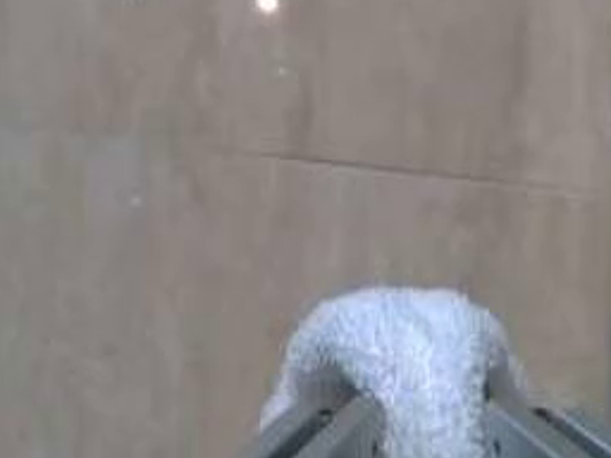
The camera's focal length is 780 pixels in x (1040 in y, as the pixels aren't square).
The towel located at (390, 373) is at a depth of 18 centimetres.
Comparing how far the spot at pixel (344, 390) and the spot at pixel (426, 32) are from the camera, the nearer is the spot at pixel (344, 390).
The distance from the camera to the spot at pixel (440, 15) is 47 centimetres.
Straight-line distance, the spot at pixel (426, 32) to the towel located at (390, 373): 32 centimetres.
